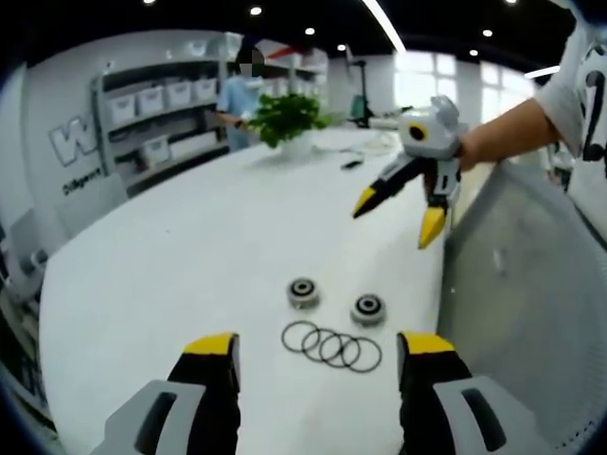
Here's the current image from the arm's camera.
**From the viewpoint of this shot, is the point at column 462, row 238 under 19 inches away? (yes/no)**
Yes

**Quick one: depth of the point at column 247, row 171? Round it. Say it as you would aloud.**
Thirty-four inches

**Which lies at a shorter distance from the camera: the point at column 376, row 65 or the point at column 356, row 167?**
The point at column 356, row 167

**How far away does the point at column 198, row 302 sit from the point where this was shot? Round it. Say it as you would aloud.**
Eleven inches

